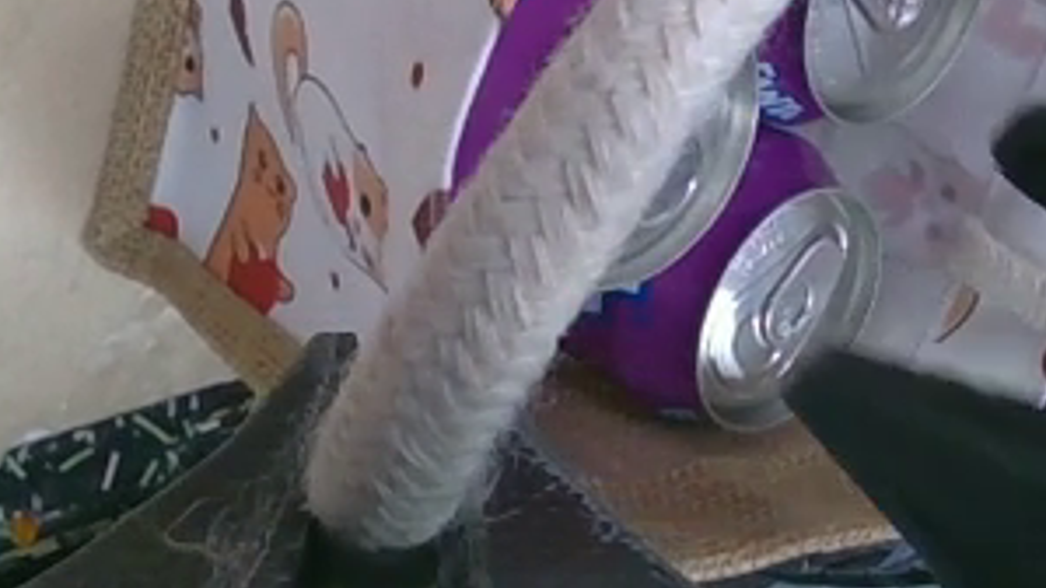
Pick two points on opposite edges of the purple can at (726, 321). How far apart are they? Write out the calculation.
Actual span ≈ 5.9 cm
Edges: (644, 404), (852, 196)
Span in the image = √((852 − 644)² + (404 − 196)²) = 294 px
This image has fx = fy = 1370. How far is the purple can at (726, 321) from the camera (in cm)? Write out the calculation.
Depth = focal length × actual span ÷ span in the image = 1370 × 5.9 ÷ 294 = 27.5 cm
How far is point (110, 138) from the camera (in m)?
0.30
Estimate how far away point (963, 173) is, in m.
0.29
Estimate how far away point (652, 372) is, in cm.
26.7
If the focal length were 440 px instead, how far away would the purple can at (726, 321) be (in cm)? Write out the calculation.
Depth = focal length × actual span ÷ span in the image = 440 × 5.9 ÷ 294 = 8.8 cm
